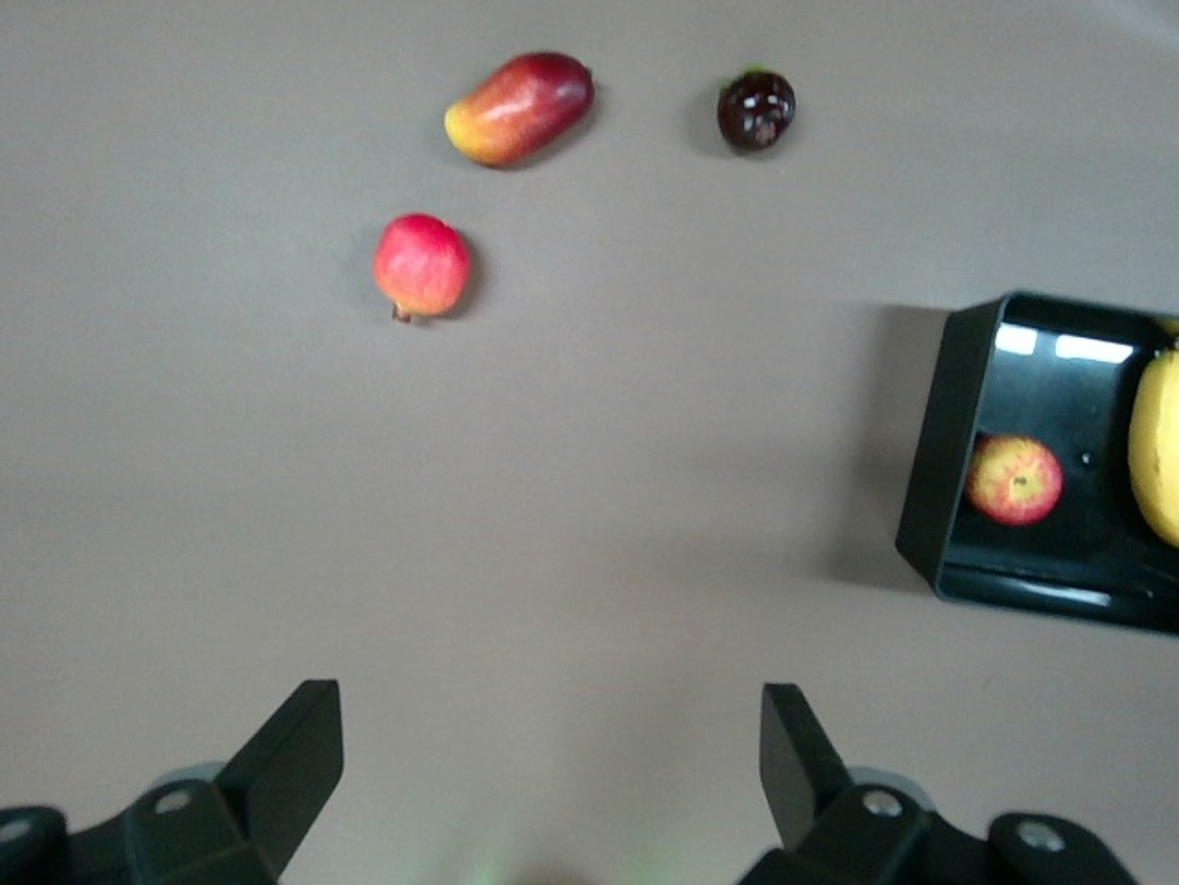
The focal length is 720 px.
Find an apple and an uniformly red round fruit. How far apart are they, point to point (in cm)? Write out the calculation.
Apple: at (1014, 478), depth ≈ 57.0 cm
Uniformly red round fruit: at (419, 259), depth ≈ 55.2 cm
Difference across the image ≈ 50.3 cm
Depth difference = 57.0 − 55.2 = 1.8 cm
Straight-line distance = √(difference across the image² + depth difference²) = √(50.3² + 1.8²) = 50.3 cm
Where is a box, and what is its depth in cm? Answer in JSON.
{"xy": [1045, 367], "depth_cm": 62.3}
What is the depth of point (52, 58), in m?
0.600
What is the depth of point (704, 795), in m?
0.690
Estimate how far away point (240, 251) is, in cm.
62.1
